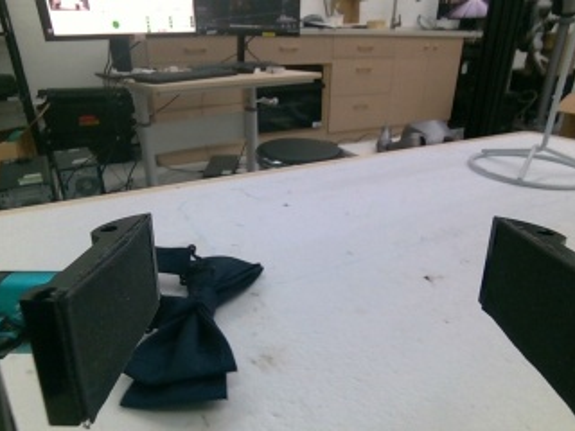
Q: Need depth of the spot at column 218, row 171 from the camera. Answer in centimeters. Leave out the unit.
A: 236.7
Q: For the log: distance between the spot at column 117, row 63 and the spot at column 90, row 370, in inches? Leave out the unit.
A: 72.0
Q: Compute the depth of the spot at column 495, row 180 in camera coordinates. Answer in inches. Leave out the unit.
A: 17.4
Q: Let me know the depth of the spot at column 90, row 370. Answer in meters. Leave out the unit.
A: 0.066
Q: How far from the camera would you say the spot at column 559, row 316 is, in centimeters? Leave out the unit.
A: 7.5
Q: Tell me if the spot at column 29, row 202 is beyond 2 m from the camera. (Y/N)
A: N.
